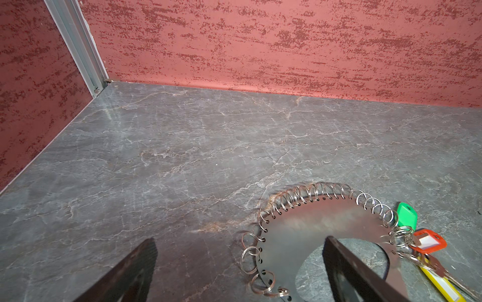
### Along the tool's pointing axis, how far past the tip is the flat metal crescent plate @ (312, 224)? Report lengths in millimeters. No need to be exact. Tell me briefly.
Something like 82 mm.

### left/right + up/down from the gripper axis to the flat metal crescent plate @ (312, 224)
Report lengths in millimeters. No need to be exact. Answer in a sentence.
It's 91 mm right and 79 mm down in the gripper's frame.

